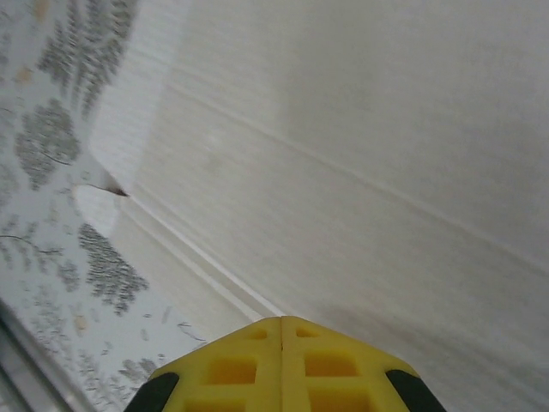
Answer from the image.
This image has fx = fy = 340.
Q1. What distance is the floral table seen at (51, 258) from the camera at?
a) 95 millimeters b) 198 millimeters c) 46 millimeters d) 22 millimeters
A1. b

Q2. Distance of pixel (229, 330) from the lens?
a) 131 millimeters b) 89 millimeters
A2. a

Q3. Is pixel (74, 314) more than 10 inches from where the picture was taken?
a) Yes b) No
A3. b

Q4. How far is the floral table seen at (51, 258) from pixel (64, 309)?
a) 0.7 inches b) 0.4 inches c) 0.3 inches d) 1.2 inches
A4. d

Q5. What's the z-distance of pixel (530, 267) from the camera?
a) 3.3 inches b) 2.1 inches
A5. a

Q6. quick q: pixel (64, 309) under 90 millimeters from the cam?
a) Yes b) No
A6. b

